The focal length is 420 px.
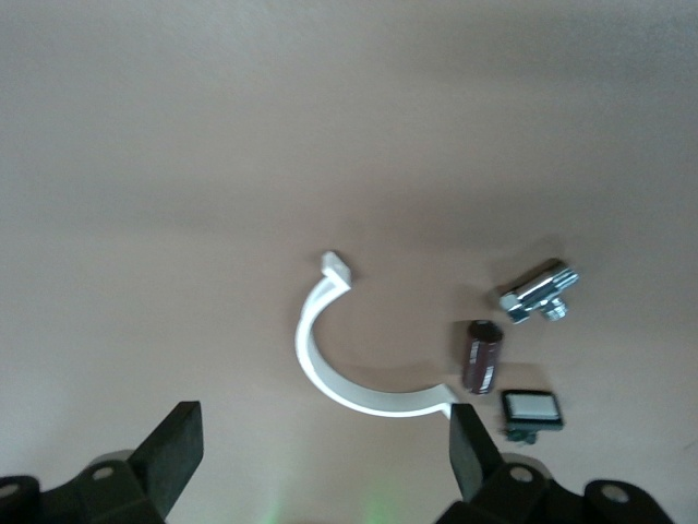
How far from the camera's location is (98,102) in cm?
29.5

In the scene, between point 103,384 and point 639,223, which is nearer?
point 639,223

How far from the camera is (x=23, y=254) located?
0.369 meters

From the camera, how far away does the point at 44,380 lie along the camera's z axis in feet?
1.491

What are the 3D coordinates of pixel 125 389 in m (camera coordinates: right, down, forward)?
(-0.243, 0.131, 0.450)

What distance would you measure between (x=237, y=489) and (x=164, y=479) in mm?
471

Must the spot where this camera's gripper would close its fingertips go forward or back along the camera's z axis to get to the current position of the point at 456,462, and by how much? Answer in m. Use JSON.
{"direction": "back", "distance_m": 0.023}

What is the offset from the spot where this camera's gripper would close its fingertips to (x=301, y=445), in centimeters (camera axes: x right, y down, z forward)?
(-4.7, 13.9, 30.9)

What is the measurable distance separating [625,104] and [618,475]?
0.394m

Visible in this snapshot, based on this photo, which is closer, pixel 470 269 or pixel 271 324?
pixel 470 269

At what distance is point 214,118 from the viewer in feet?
0.964

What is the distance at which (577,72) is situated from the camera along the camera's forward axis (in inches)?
10.23

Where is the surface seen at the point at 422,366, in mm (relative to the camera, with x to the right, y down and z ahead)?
(66, 93, 395)

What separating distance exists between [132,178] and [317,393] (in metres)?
0.260

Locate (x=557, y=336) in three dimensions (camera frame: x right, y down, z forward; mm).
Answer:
(178, 61, 364)

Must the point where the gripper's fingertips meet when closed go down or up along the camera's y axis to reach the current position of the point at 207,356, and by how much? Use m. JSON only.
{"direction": "down", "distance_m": 0.026}

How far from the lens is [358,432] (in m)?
0.453

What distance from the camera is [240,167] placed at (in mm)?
311

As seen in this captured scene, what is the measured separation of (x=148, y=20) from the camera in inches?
10.45

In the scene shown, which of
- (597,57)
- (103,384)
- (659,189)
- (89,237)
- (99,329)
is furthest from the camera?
(103,384)

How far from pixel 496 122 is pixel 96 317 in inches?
15.29

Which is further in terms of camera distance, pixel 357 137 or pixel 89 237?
pixel 89 237

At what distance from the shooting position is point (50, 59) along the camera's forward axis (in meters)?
0.283

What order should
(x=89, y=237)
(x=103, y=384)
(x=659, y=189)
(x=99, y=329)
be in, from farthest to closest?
(x=103, y=384)
(x=99, y=329)
(x=89, y=237)
(x=659, y=189)

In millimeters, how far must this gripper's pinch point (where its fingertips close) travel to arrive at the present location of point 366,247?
189

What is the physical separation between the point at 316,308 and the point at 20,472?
511 mm

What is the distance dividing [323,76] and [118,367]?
1.166ft
